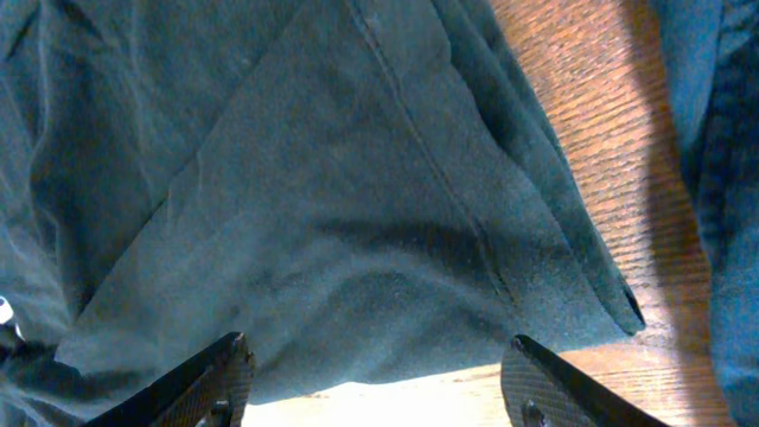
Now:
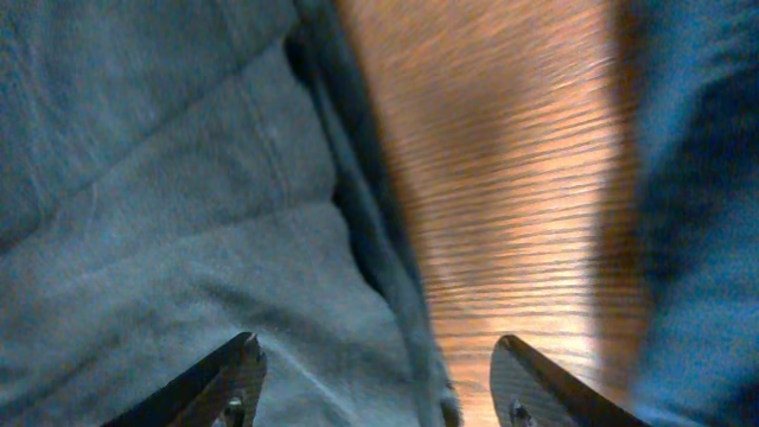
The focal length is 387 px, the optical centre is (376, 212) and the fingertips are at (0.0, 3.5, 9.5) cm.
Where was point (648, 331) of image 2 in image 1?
[712, 293]
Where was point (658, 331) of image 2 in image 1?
[722, 291]
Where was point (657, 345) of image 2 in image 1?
[724, 300]
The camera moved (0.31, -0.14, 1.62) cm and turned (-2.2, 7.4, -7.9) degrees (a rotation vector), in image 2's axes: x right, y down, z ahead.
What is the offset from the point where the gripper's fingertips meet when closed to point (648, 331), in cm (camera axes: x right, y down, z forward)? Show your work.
In image 1: (712, 293)
Lens distortion: small
With the camera's turn undone = (712, 293) rotated by (2.2, -7.4, 7.9) degrees = (619, 308)
Parallax in x = 619 - 648 = -29 px
Pixels from centre = 619 - 376 = 243 px
Depth = (focal length × move right - pixels from centre × move ahead) / parallax = (387 × 0.31 - 243 × 1.62) / (-29) = (119.97 - 393.66) / (-29) = -273.69 / (-29) = 9.4 cm
Right of the camera = (x - centre x) × depth / focal length = (648 - 376) × 9.4 / 387 = 6.6 cm
Down from the camera = (y - centre y) × depth / focal length = (331 - 212) × 9.4 / 387 = 2.9 cm
Offset = (right, down, depth) - fingertips = (6.6, 2.9, 9.4) - (0.0, 3.5, 9.5) = (6.6, -0.6, -0.1) cm
Is that point where the fingertips would close? no
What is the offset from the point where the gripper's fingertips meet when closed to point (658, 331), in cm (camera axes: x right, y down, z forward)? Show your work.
In image 1: (722, 291)
Lens distortion: small
With the camera's turn undone = (722, 291) rotated by (2.2, -7.4, 7.9) degrees = (627, 308)
Parallax in x = 627 - 658 = -31 px
Pixels from centre = 627 - 376 = 251 px
Depth = (focal length × move right - pixels from centre × move ahead) / parallax = (387 × 0.31 - 251 × 1.62) / (-31) = (119.97 - 406.62) / (-31) = -286.65 / (-31) = 9.2 cm
Right of the camera ≈ 6.9 cm
Down from the camera ≈ 2.9 cm
Offset = (right, down, depth) - fingertips = (6.9, 2.9, 9.2) - (0.0, 3.5, 9.5) = (6.9, -0.6, -0.3) cm
Is that point where the fingertips would close? no
